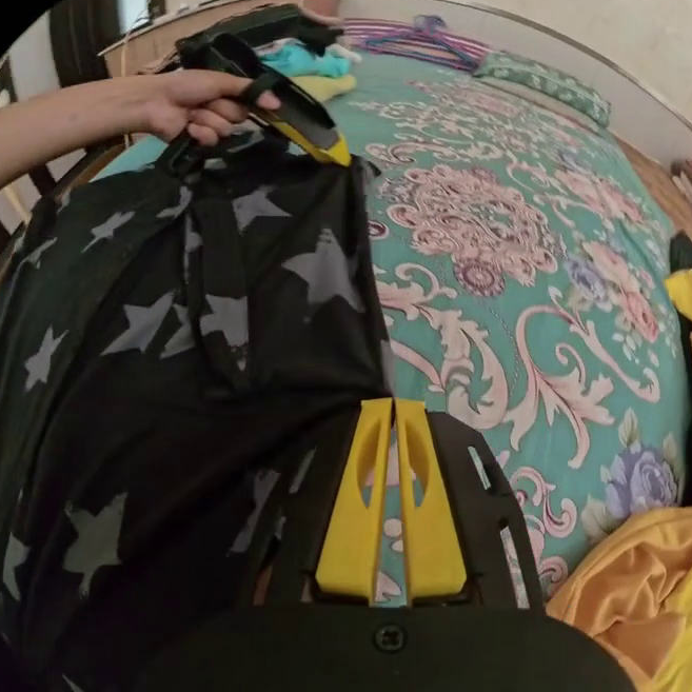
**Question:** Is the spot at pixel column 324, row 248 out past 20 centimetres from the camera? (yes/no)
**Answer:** yes

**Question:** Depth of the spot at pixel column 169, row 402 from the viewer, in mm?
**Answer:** Estimated at 213 millimetres.

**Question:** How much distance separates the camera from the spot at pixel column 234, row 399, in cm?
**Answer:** About 21.6 centimetres from the camera.

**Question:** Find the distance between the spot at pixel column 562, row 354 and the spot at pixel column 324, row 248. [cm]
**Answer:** Close to 25.7 centimetres.

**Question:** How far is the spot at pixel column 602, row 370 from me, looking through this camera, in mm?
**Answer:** It's 243 millimetres away.

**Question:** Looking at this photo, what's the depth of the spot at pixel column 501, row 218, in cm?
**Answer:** It's roughly 35.2 centimetres from the lens.

